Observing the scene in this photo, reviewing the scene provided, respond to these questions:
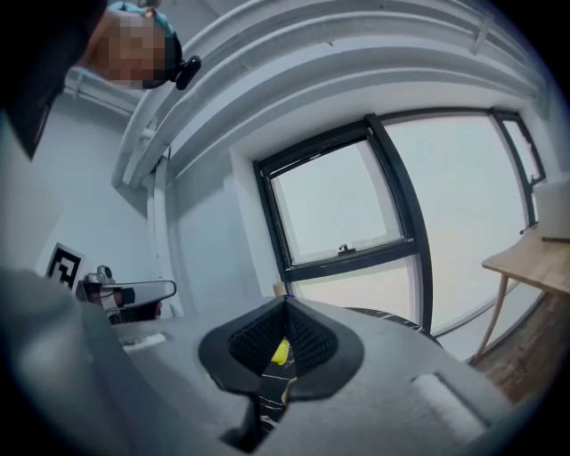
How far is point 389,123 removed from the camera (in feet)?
2.234

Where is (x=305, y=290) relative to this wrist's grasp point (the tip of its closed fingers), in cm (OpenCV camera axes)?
(14.6, 40.4, 83.0)

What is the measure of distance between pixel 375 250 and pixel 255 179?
0.962 m

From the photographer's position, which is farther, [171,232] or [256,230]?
[171,232]

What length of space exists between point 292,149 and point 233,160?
0.439m

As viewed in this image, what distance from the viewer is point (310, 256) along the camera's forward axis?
0.948m

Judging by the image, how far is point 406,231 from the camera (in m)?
0.656

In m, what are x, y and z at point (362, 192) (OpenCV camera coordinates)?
(0.502, -0.243, 0.816)

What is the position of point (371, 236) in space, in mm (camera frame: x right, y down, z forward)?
(561, 49, 802)

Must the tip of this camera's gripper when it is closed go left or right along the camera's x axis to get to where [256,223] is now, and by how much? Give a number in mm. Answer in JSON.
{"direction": "left", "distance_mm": 183}

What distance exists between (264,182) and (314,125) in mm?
538

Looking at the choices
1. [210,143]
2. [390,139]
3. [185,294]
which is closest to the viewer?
[390,139]

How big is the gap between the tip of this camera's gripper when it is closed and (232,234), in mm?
687

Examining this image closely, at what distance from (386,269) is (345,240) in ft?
1.123

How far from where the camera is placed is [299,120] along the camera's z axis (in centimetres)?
68.1

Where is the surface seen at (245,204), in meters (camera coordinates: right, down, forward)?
(-0.243, -0.144, 0.757)

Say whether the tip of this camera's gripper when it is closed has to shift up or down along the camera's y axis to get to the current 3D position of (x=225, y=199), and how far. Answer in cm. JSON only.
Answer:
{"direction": "up", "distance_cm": 23.1}

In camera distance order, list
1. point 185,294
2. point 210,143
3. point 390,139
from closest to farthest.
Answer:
point 390,139 < point 210,143 < point 185,294

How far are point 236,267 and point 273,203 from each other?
0.510 meters

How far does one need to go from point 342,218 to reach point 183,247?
126.8cm

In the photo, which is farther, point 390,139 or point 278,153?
point 278,153

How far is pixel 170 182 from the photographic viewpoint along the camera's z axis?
100.5 centimetres

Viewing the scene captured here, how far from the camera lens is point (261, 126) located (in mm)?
667

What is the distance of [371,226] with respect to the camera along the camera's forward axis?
2.628ft

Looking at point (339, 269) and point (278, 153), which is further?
point (278, 153)

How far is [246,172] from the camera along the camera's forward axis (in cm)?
86.3

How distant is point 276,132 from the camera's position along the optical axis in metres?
0.739
